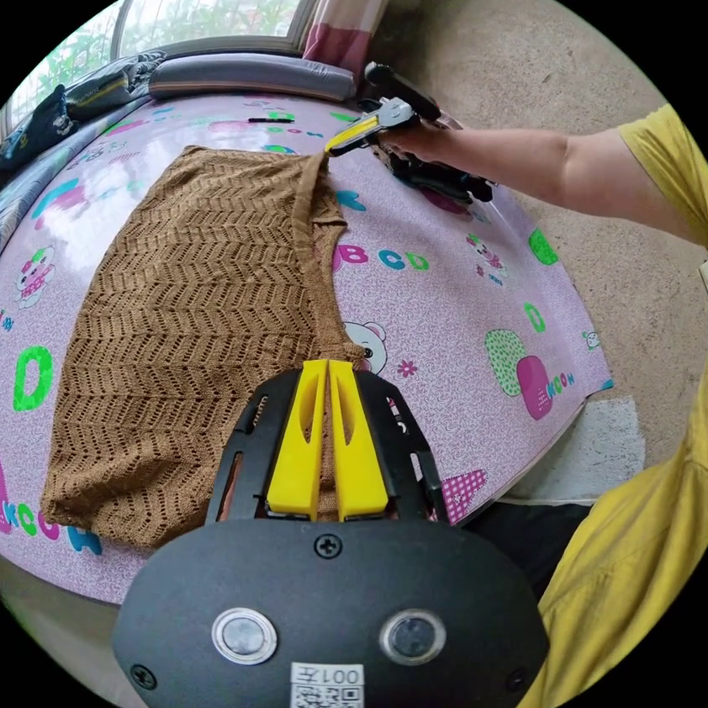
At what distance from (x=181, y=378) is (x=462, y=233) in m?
0.62

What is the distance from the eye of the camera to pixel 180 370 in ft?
0.58

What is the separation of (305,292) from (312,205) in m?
0.19

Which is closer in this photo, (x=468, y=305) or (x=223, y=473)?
(x=223, y=473)

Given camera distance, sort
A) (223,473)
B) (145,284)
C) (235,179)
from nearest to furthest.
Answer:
(223,473), (145,284), (235,179)

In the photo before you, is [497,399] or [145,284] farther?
[497,399]

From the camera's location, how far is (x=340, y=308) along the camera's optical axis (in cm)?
28.9

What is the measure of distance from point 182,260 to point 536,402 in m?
0.60

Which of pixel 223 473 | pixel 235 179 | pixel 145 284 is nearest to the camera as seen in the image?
pixel 223 473

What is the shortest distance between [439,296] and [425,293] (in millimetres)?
27

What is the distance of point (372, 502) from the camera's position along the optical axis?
0.06m

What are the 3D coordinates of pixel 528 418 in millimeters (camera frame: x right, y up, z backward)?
(310, -108, -345)

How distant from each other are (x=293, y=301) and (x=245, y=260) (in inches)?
3.08

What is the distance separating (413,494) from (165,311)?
0.26 m

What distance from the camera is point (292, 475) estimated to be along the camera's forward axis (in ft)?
0.22

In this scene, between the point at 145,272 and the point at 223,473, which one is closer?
the point at 223,473

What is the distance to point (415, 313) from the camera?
0.33 metres

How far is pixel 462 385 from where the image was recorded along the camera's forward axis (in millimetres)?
312

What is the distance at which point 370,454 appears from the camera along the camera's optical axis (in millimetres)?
76

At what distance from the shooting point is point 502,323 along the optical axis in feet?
1.36

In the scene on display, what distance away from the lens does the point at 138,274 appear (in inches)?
7.57

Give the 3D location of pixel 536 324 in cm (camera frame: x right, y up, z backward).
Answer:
(44.9, 7.6, -48.3)

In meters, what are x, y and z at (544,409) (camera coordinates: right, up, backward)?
(0.378, -0.103, -0.374)
